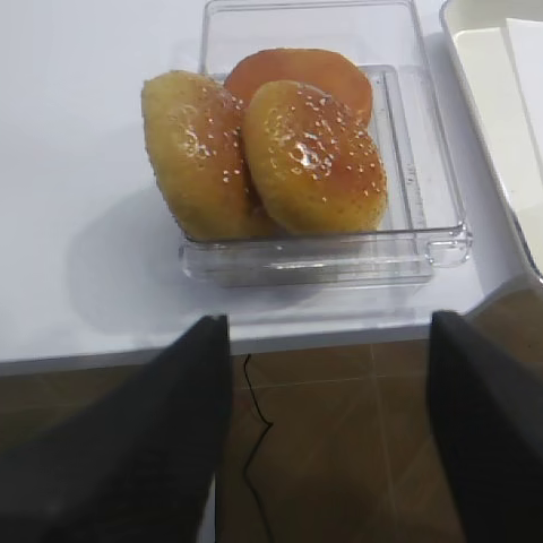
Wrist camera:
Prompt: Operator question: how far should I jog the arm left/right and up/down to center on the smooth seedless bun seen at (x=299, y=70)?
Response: Left 0.6 in and up 1.8 in

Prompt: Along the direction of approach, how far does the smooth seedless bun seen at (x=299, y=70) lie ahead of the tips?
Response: 10.6 in

